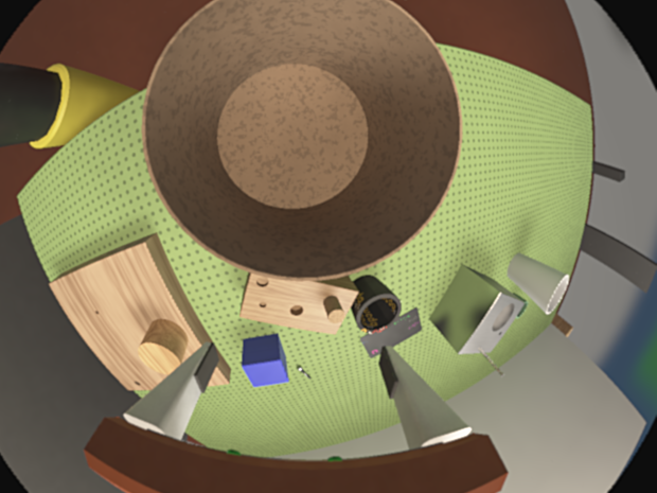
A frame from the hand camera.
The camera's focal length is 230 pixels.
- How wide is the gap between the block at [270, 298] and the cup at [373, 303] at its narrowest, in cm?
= 0.6
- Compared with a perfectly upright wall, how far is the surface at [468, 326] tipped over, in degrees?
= 0
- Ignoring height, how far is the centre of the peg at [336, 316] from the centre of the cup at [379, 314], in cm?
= 5.1
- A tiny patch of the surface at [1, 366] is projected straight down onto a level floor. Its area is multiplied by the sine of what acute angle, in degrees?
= 0
